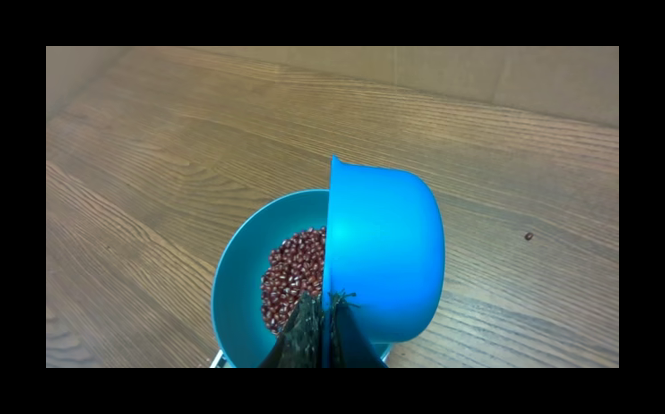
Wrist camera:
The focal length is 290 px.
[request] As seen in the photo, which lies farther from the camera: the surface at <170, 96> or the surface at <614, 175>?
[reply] The surface at <170, 96>
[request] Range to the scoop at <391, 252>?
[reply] 3.9 inches
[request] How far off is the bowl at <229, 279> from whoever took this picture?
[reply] 10.6 inches
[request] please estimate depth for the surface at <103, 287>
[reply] 16.0 inches
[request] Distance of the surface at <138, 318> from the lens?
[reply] 14.6 inches
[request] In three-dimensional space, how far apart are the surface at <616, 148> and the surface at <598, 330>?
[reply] 8.3 inches
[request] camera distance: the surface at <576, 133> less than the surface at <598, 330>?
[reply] No
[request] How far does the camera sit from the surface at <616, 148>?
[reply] 12.9 inches
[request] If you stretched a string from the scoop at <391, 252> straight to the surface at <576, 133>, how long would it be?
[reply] 15.3 inches
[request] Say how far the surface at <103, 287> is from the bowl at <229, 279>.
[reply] 10.6 inches
